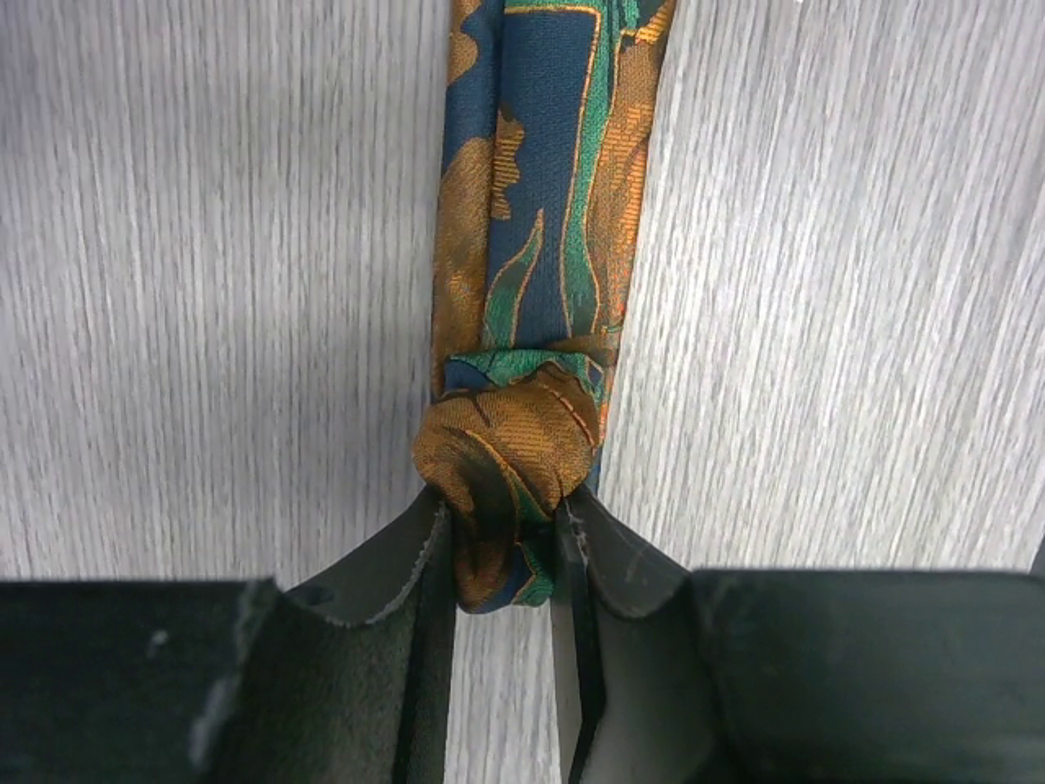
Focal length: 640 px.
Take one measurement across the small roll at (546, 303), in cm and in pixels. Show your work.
Physical span ~ 4.1 cm
Endpoints: (433, 294), (623, 310)
Apparent span = sqrt((623 - 433)**2 + (310 - 294)**2) = 191 px
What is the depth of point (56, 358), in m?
0.15
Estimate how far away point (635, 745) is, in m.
0.06
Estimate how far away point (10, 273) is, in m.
0.14
